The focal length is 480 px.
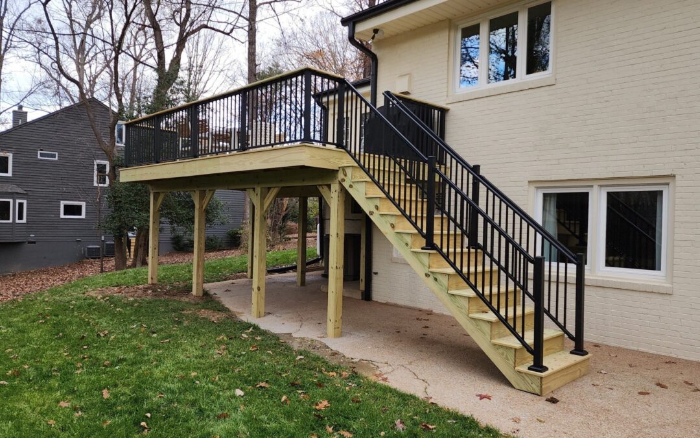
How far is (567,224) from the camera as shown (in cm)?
671

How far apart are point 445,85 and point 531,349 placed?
5049mm

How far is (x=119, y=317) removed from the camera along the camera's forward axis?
749cm

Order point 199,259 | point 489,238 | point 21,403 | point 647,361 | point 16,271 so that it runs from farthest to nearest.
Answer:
1. point 16,271
2. point 199,259
3. point 489,238
4. point 647,361
5. point 21,403

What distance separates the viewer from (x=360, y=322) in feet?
24.5

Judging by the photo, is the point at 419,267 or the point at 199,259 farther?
the point at 199,259

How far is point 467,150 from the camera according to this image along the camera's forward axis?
25.6 ft

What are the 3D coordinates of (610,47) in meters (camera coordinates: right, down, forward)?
(3.40, -2.25, 6.27)

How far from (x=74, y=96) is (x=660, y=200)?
19784 millimetres

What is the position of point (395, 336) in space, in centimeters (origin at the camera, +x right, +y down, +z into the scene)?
(62, 162, 661)

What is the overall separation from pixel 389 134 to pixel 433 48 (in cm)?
233

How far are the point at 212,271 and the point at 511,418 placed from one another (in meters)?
10.7

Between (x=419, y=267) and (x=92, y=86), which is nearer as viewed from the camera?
(x=419, y=267)

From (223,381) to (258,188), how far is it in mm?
3779

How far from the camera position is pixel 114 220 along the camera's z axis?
15805mm

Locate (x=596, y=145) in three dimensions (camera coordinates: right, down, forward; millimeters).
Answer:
(3260, -968, 6340)

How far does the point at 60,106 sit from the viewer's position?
70.0 ft

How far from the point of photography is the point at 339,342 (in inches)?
246

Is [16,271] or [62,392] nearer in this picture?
[62,392]

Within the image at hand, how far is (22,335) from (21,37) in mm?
14455

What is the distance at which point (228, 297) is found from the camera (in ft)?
30.8

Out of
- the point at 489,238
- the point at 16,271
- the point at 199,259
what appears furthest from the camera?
the point at 16,271

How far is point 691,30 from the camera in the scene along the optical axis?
5.62 metres
